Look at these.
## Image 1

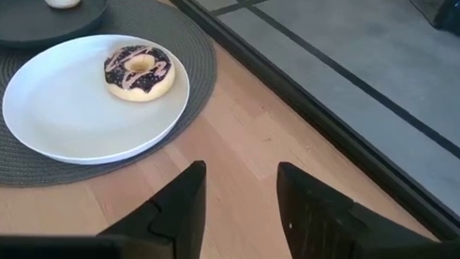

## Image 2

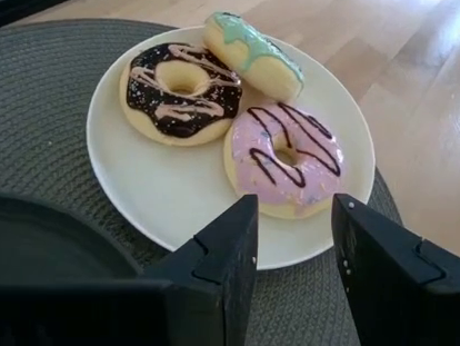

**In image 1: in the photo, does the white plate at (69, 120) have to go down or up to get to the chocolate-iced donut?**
up

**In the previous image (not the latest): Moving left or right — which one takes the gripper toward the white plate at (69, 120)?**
left

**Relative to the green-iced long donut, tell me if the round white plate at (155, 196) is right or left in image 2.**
left

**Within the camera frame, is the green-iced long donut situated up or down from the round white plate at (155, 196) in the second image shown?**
up

